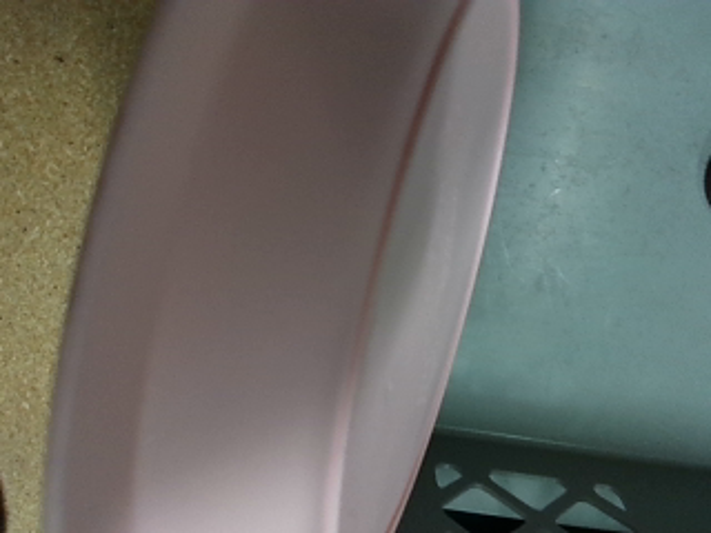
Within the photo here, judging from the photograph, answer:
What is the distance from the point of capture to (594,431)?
233 millimetres

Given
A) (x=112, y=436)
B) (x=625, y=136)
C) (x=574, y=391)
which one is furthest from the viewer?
(x=574, y=391)

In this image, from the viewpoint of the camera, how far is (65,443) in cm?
5.3

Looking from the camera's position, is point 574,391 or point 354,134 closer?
point 354,134

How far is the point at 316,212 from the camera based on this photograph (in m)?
0.065

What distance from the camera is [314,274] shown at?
6.6cm

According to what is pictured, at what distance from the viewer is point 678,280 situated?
0.216 metres

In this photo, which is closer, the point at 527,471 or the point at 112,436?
the point at 112,436

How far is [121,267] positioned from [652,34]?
182 mm

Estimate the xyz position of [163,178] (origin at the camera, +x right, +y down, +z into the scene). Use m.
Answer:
(-0.016, -0.007, 0.054)

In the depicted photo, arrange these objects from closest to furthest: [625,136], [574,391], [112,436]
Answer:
1. [112,436]
2. [625,136]
3. [574,391]

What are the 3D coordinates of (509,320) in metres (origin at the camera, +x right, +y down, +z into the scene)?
(0.046, 0.018, 0.220)

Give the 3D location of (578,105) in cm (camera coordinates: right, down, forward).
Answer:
(6.1, -4.6, 19.8)

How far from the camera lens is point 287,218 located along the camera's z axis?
0.063 m

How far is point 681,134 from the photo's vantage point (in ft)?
0.658

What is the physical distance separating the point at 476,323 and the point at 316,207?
0.535 feet

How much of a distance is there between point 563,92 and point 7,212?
0.202 metres

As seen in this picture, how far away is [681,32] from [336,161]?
0.165 metres

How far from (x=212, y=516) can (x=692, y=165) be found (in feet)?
0.610

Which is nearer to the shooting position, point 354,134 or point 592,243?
point 354,134

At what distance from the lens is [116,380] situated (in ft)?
0.180

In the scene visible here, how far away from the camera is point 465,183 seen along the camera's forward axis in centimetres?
12.9

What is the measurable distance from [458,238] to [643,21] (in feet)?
0.325
